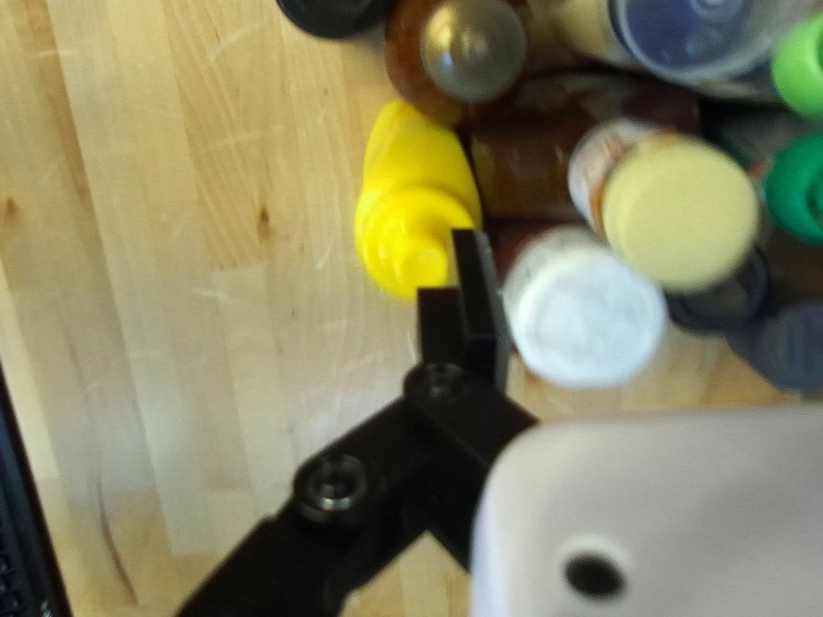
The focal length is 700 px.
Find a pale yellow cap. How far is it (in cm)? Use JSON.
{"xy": [680, 204], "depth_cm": 17.4}
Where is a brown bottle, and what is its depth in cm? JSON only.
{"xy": [459, 16], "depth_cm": 20.3}
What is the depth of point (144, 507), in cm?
42.9
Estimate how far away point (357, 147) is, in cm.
36.7
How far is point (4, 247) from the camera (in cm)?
37.9
